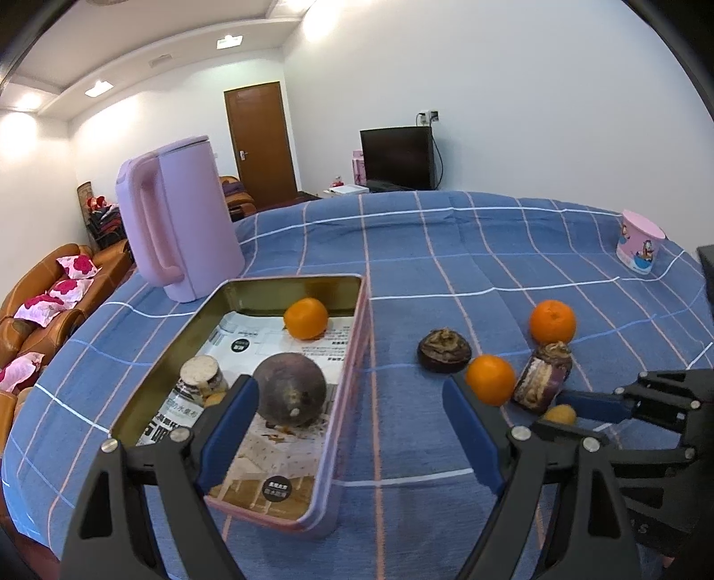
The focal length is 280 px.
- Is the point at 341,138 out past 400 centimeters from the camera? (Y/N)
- N
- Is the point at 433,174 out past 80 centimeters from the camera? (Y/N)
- Y
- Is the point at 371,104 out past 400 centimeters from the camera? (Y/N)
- N
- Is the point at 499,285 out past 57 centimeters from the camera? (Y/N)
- N
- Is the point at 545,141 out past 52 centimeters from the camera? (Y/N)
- Y
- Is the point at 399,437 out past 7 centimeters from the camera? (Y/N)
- Y
